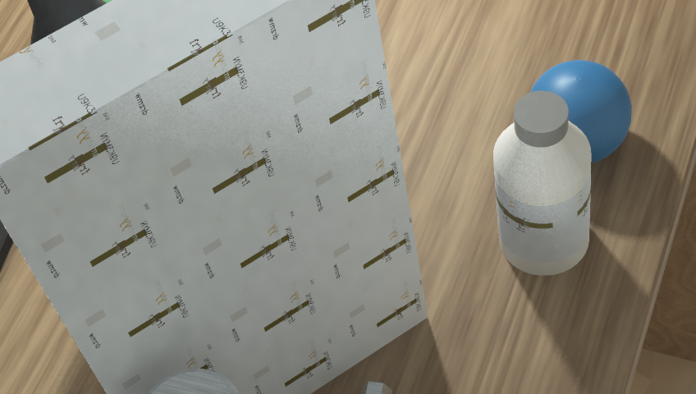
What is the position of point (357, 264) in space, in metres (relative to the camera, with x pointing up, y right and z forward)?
(-0.037, 0.005, 0.728)

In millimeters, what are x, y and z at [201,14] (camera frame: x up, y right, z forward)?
(77, -62, 562)

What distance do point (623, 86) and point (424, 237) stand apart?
0.157 m

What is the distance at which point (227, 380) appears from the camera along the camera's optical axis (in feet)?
2.163

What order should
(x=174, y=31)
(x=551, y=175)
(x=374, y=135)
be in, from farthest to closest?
(x=551, y=175) → (x=374, y=135) → (x=174, y=31)

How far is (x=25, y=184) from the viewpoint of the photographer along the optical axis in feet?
1.781

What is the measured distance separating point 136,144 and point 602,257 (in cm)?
36.3

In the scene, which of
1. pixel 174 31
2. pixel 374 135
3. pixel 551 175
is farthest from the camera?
pixel 551 175

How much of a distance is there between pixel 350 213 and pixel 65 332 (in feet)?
0.818

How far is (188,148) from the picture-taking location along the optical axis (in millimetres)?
585

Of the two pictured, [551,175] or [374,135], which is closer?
[374,135]

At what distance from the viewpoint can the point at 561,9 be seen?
0.946 meters

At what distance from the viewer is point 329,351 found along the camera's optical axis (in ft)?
2.541

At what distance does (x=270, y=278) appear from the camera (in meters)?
0.689

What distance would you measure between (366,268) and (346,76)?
0.155 meters

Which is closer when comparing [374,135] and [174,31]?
[174,31]

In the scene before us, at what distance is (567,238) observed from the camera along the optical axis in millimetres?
793

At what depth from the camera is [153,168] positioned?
1.906 feet

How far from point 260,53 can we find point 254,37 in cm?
1.1

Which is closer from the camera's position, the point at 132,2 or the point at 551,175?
the point at 132,2

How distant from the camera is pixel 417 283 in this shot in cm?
78.0

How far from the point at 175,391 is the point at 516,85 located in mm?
368

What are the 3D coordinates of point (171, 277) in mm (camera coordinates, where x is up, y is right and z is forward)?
(-38, -85, 640)
